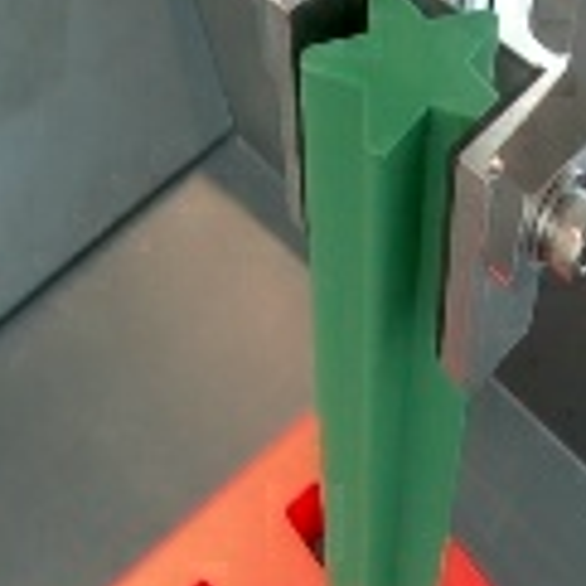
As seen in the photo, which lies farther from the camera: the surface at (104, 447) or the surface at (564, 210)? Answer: The surface at (104, 447).
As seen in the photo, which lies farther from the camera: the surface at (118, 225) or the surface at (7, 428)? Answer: The surface at (118, 225).
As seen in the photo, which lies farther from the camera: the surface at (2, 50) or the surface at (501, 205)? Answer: The surface at (2, 50).
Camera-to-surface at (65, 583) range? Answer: 44.2cm.
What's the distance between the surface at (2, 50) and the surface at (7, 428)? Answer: 19.3cm.
